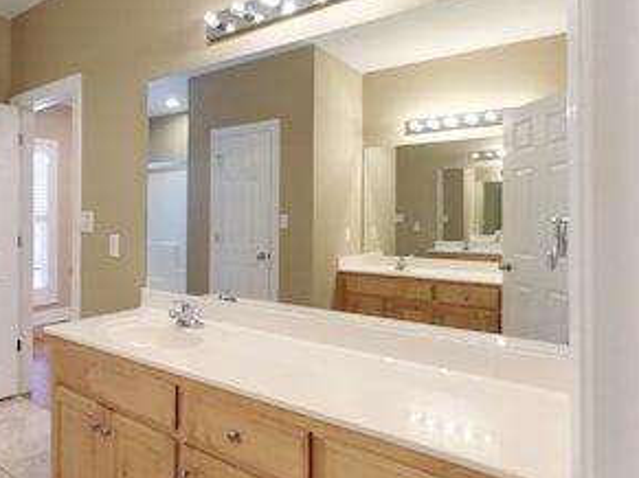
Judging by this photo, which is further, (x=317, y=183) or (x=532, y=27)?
(x=317, y=183)

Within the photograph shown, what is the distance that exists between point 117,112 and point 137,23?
47 centimetres

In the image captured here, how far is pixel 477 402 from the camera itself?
142cm

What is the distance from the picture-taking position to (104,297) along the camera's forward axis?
2528 millimetres

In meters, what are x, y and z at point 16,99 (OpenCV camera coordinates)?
(-2.07, -0.95, 3.06)

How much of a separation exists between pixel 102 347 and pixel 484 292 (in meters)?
1.28

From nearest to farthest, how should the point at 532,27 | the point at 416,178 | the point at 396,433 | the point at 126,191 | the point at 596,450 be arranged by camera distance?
1. the point at 596,450
2. the point at 396,433
3. the point at 532,27
4. the point at 416,178
5. the point at 126,191

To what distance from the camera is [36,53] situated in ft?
9.58

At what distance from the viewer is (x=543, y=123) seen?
1567 mm

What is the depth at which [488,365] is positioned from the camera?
158 centimetres

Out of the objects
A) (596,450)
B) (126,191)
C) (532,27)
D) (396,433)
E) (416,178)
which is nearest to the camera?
(596,450)

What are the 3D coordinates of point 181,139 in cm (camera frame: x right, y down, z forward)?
(-66, -46, 224)

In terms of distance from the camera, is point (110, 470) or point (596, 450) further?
point (110, 470)

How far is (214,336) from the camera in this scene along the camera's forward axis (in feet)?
6.42

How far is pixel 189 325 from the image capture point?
81.6 inches

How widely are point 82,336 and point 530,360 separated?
1.48 metres

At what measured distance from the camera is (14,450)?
8.04 feet

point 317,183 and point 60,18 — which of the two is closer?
point 317,183

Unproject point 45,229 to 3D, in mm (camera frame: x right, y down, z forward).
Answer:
(-3018, -103, 5040)

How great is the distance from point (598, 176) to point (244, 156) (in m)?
1.75

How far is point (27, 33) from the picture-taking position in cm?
298

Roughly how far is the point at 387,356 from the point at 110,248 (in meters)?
1.55

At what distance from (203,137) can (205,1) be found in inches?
23.9
